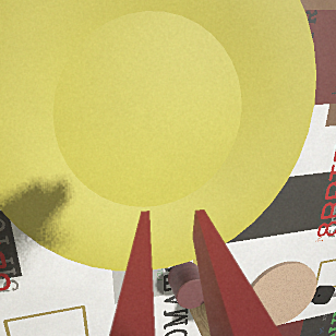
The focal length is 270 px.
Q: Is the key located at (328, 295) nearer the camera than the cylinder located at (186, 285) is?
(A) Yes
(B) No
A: B
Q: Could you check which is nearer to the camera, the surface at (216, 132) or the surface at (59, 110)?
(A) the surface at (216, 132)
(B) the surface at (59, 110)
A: B
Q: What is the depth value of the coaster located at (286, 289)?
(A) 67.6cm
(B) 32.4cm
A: B
